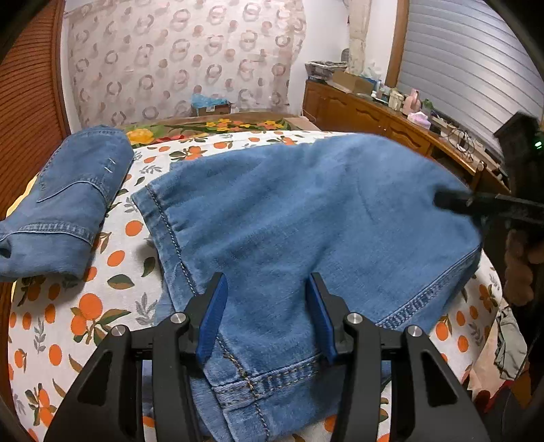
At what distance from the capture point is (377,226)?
0.138 metres

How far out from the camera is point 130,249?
0.165 m

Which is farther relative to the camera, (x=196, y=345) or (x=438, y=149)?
(x=438, y=149)

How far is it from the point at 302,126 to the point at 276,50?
1.092m

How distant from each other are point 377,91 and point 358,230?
200.0 cm

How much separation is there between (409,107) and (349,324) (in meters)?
1.829

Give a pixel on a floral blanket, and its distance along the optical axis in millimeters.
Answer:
(204, 129), 1065 millimeters

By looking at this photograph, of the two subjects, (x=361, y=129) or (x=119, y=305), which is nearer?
(x=119, y=305)

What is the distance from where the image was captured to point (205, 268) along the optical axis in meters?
0.116

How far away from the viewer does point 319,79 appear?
1.722 m

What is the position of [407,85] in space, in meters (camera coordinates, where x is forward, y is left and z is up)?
(1.219, -1.254, 1.277)

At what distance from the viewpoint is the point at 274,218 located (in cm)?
13.3

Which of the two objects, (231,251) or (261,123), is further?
(261,123)

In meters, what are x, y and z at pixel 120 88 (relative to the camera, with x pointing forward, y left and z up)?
(1.222, 1.312, 1.263)

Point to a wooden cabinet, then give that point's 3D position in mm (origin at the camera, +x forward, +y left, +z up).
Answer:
(374, 118), at (1283, -820, 832)

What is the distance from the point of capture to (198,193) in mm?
142

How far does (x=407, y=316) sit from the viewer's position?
10.2cm

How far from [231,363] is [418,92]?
1.909 metres

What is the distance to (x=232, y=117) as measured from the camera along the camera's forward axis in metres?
1.275

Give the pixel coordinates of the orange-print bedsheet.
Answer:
[82, 306]
